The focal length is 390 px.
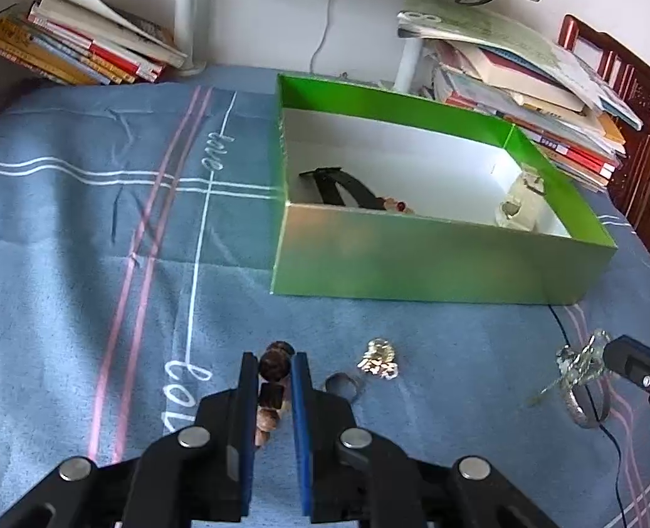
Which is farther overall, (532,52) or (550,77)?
(550,77)

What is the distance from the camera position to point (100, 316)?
20.3cm

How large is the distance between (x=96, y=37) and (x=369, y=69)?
0.444 metres

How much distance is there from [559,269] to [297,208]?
211 millimetres

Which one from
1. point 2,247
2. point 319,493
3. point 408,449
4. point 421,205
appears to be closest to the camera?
point 319,493

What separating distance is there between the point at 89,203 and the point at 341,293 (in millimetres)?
212

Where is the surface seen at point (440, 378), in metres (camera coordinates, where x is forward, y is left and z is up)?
(0.229, -0.074, -0.071)

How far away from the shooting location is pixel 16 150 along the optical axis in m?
0.299

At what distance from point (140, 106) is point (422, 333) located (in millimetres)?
386

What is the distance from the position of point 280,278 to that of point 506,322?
0.177 metres

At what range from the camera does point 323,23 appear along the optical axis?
544mm

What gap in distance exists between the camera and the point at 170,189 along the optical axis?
0.297m

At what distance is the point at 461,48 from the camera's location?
1.379 feet

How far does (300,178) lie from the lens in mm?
334

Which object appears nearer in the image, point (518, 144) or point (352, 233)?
point (352, 233)

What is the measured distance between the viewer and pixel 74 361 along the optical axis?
0.585 ft

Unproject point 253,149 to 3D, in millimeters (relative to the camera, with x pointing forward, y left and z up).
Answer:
(363, 68, 113)

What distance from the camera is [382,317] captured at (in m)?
0.253

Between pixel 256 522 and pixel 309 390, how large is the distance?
10.2cm

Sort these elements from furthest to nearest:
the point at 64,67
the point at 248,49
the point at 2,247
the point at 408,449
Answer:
the point at 248,49
the point at 64,67
the point at 2,247
the point at 408,449

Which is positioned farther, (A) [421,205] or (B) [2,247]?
(A) [421,205]

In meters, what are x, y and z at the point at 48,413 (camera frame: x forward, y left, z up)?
(0.154, 0.143, -0.081)

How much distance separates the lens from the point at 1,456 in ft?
0.418
